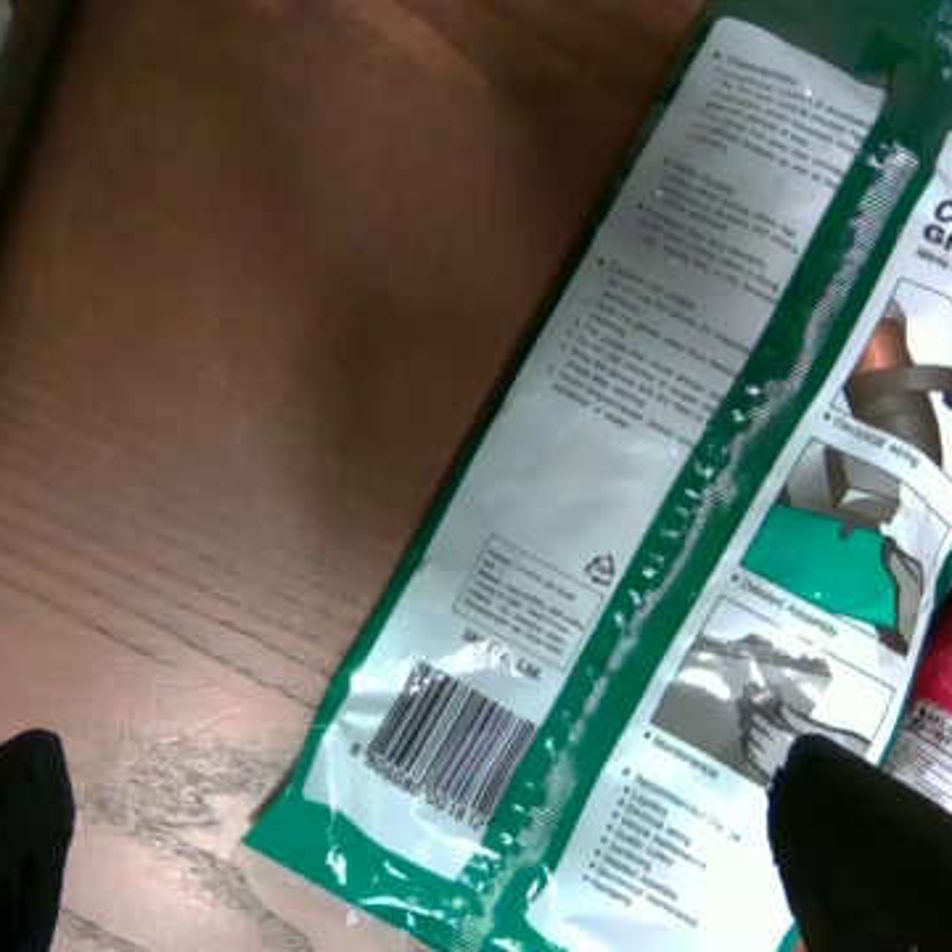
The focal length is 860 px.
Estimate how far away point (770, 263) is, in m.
0.23
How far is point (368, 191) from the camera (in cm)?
24.1
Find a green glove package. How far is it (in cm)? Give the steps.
Pixel: (900, 186)
Edges: (517, 367), (939, 598)
Size in the image = sqrt((939 - 517)^2 + (598 - 367)^2) = 481 px
True size ≈ 12.7 cm
Depth = focal length * true size / size in the image = 860 * 12.7 / 481 = 22.7 cm
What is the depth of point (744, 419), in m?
0.23
